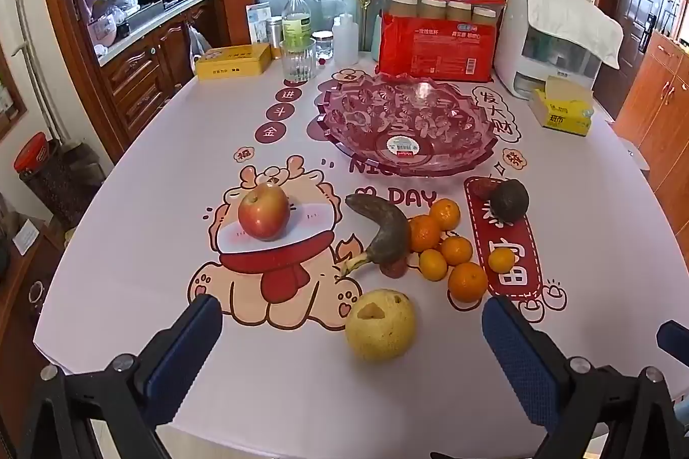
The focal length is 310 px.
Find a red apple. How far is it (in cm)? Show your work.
Position in the image: (264, 212)
Edges: (245, 231), (284, 192)
Apparent span = sqrt((284 - 245)^2 + (231 - 192)^2) = 55 px
Actual span: about 6.6 cm
Depth = focal length * actual span / apparent span = 310 * 6.6 / 55 = 37.2 cm
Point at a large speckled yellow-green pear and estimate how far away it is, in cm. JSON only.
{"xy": [379, 326], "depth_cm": 26.1}
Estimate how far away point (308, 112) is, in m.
0.572
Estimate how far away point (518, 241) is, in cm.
38.6
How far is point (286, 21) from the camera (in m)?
0.649
